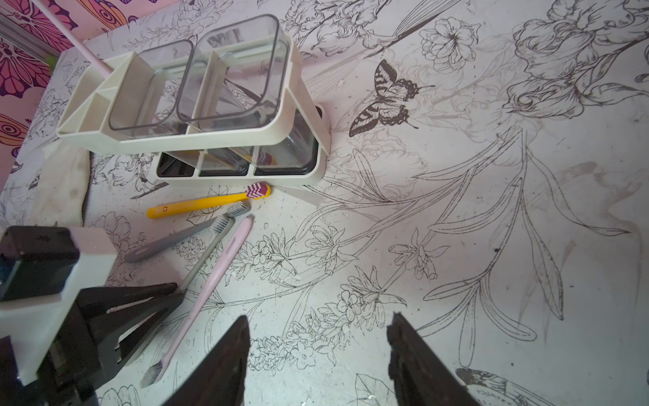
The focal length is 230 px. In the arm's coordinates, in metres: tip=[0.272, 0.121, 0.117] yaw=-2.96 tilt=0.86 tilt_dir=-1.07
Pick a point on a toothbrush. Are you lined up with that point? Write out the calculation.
Toothbrush: at (154, 374)
Where the gripper would land if lowered vertically: (363, 307)
Offset right in the picture ≈ -0.221 m
Offset up in the picture ≈ -0.068 m
Picture right, in the arm's axes = (cos(yaw), sin(yaw)) = (cos(-2.96), sin(-2.96)) = (-0.984, -0.181)
Picture up, in the arm's axes = (-sin(yaw), cos(yaw)) = (0.181, -0.984)
Move = offset right × picture right + offset up × picture up = -0.221 × (-0.984, -0.181) + (-0.068) × (0.181, -0.984) = (0.205, 0.107) m
New position = tip + move = (0.272, 0.121) + (0.205, 0.107) = (0.477, 0.228) m
Length of the move = √(0.205² + 0.107²) = 0.231 m
Lined up (within 0.02 m)? 0.231 ≥ 0.02, so no
